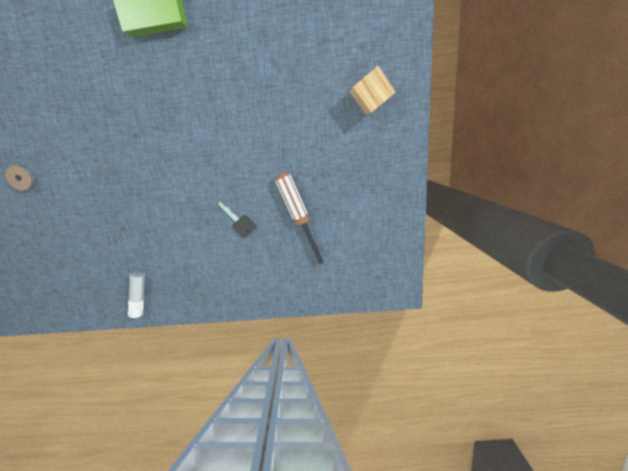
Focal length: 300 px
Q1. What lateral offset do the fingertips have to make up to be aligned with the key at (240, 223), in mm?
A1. It's 81 millimetres left.

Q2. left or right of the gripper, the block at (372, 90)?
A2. Right.

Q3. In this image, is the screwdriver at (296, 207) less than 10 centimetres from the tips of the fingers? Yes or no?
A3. No

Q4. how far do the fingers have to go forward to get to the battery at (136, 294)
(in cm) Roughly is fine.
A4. About 28 centimetres.

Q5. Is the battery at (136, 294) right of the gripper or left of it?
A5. I'm going with left.

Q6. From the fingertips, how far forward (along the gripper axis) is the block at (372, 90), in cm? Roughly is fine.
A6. Something like 25 centimetres.

